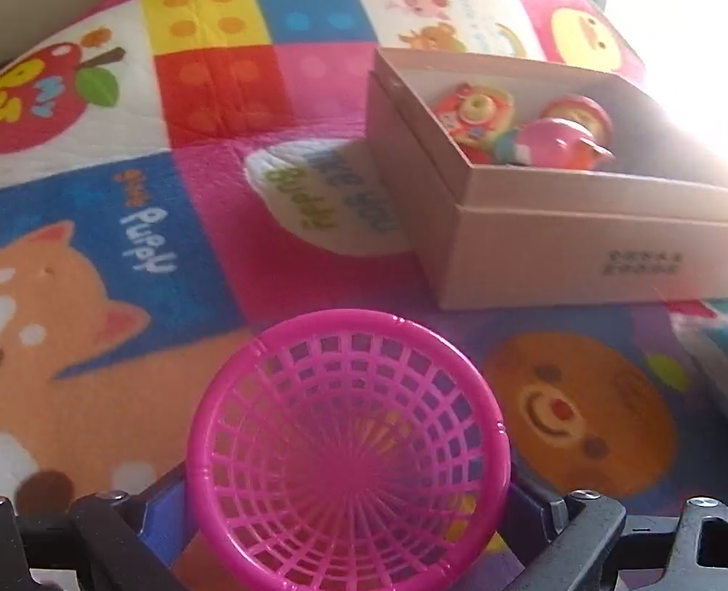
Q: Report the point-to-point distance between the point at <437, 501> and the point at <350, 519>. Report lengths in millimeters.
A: About 20 mm, straight-line.
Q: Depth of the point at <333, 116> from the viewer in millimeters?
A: Roughly 406 mm.
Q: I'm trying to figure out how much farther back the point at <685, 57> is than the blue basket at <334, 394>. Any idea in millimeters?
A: I don't see a blue basket.
